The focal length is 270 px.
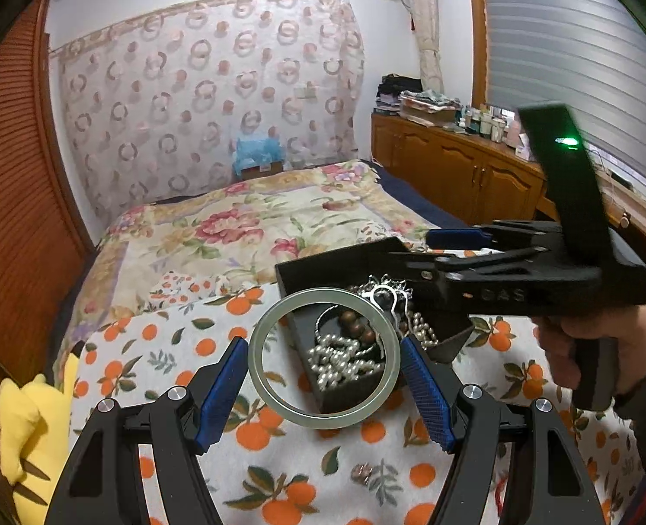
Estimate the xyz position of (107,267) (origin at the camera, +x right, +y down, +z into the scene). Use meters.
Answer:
(-0.781, 0.010, 0.733)

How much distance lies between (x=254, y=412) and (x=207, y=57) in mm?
2034

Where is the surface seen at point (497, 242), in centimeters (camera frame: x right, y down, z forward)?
(14.0, -1.7, 18.1)

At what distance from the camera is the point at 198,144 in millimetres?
1640

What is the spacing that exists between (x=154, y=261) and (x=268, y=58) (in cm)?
160.5

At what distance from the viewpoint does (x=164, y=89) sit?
129.3cm

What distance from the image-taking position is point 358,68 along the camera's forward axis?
1.692 m

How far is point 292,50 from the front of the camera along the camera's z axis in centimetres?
147.0

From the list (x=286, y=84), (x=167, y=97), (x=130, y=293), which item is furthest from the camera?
(x=286, y=84)

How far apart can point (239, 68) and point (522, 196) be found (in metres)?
1.931

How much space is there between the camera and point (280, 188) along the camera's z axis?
1.228 metres

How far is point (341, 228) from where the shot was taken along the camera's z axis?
0.919 metres

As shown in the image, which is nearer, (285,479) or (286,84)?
(285,479)

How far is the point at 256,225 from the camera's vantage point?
3.216ft

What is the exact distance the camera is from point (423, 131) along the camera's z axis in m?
1.545

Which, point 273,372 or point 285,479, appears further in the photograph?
point 273,372

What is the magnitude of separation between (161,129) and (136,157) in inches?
10.61
